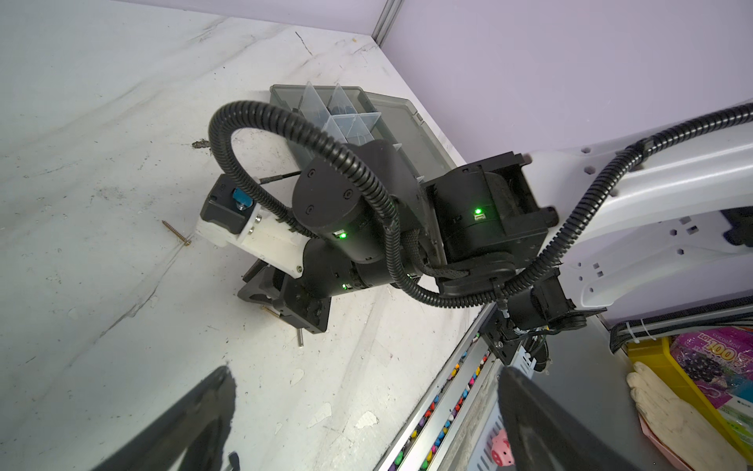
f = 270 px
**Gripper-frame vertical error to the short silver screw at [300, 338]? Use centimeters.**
15.9 centimeters down

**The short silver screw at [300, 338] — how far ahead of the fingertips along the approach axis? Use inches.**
About 6.6 inches

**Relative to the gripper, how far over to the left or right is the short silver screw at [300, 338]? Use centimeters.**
7.9 centimeters to the left

